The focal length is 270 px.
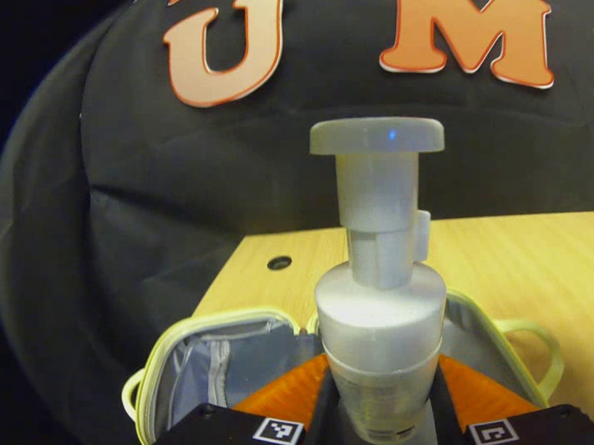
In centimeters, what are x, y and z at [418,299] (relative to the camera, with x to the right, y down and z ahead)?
(3.7, 2.8, 7.4)

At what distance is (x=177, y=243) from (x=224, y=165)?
11.72 inches

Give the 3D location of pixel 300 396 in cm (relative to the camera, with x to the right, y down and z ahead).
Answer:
(-0.5, 8.2, 9.1)

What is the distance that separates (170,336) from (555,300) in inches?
25.26

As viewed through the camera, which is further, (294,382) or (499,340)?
(499,340)

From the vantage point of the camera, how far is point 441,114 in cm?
42.6

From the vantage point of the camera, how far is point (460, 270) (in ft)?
1.410

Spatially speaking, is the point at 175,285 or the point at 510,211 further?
the point at 175,285

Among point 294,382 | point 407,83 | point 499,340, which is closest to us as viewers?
point 294,382

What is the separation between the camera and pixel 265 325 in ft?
1.180

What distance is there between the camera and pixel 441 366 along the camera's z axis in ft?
0.330

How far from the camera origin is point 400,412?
0.277ft

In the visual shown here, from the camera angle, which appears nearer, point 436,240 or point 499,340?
point 499,340

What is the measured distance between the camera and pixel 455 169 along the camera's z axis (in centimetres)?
48.4

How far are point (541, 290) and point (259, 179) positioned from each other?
24.93 inches

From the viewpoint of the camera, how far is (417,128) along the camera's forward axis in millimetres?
62

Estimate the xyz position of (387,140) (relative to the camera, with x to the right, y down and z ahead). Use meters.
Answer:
(0.022, -0.024, 0.063)

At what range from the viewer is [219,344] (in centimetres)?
34.7

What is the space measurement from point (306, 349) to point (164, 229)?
586 millimetres

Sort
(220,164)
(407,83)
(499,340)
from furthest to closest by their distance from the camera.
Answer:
(220,164) → (407,83) → (499,340)

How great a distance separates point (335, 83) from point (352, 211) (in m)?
0.477

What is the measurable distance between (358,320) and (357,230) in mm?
31

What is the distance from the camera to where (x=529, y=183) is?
0.462 m
